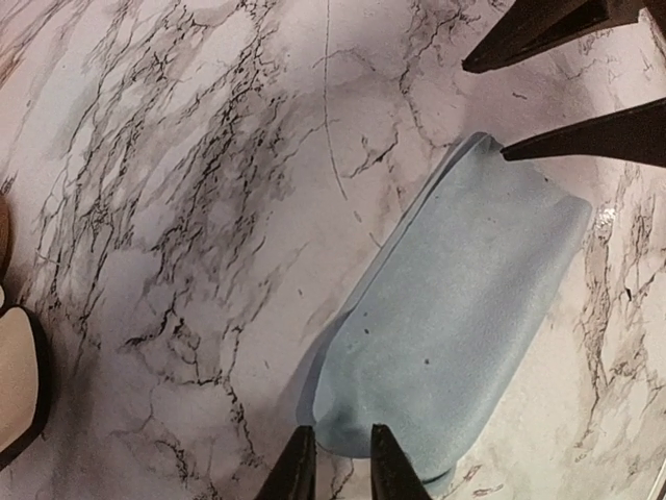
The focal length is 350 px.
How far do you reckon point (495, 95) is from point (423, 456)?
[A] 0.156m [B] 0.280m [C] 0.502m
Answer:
A
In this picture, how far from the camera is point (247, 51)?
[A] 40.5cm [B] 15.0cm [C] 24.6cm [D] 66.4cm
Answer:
B
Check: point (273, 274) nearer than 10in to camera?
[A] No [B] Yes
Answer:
B
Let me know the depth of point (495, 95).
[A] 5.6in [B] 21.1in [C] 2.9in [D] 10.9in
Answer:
A
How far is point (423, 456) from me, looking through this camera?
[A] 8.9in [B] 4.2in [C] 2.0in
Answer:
B
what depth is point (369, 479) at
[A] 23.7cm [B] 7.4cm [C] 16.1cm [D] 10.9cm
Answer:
D
